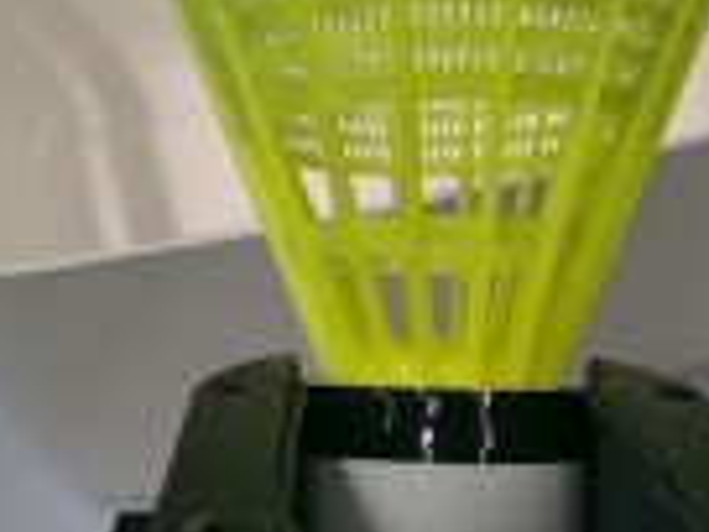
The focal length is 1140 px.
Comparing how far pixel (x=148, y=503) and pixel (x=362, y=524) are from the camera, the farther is pixel (x=148, y=503).
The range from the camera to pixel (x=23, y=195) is 14.6 in.
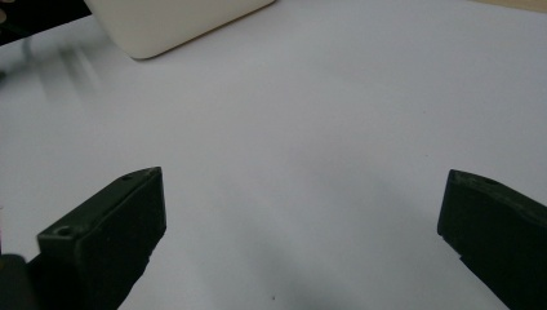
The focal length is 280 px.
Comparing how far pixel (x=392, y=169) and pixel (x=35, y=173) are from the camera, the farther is pixel (x=35, y=173).
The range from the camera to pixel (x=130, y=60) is 14.4 in.
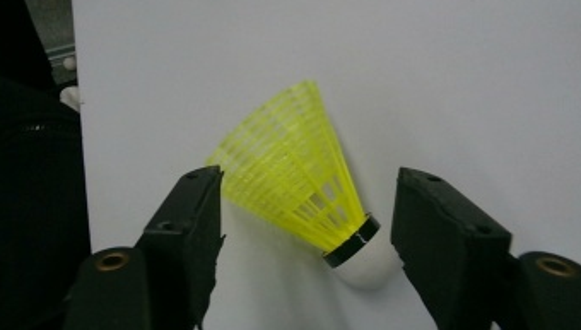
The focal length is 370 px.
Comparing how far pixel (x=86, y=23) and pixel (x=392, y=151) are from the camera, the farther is pixel (x=86, y=23).
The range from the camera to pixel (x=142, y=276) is 2.4 in.
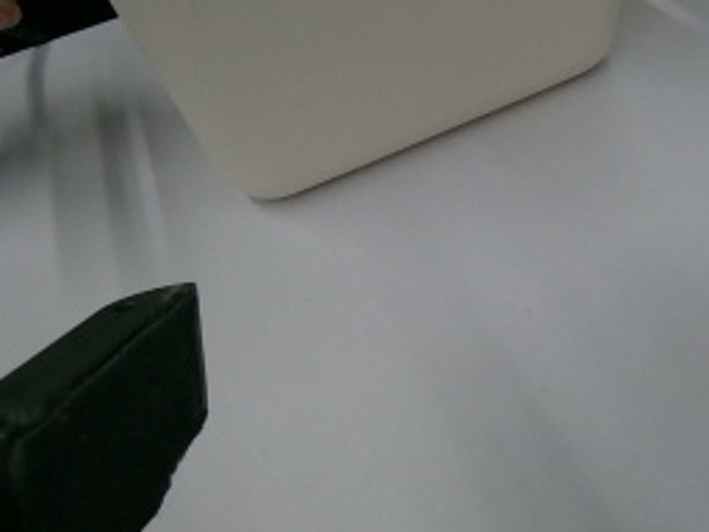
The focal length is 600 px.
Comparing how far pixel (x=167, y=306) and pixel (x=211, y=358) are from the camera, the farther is pixel (x=211, y=358).
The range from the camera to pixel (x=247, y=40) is 10.1 in.
